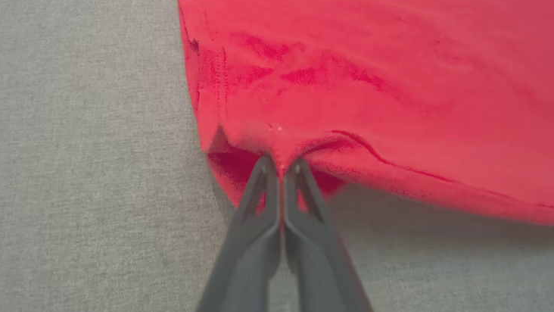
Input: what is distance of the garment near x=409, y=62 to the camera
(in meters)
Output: The camera is 0.261 m from the garment near x=409, y=62.
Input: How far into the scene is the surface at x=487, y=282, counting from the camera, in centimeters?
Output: 20.0 cm, roughly.
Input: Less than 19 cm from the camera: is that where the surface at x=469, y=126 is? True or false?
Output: False
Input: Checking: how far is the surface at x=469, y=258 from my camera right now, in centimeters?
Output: Maybe 20.5 cm.
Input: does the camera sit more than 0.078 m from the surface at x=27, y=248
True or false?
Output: True
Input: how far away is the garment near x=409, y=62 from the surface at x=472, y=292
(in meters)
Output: About 0.155 m.
